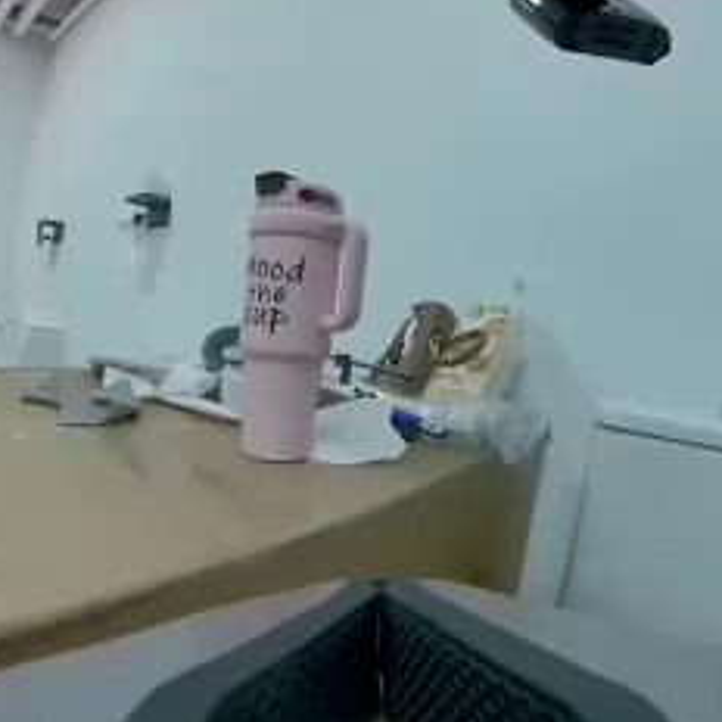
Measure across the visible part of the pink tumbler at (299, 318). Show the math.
Actual span ≈ 10.2 cm
Edges: (244, 315), (355, 323)
Span in pixels = sqrt((355 - 244)^2 + (323 - 315)^2) = 111 px
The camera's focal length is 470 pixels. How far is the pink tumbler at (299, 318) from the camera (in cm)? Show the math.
Depth = focal length * actual span / span in pixels = 470 * 10.2 / 111 = 43.2 cm
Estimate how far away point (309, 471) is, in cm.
40.7
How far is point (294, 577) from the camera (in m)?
0.27
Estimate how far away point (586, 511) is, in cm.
51.3
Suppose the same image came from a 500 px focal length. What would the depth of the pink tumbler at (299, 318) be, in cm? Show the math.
Depth = focal length * actual span / span in pixels = 500 * 10.2 / 111 = 45.9 cm
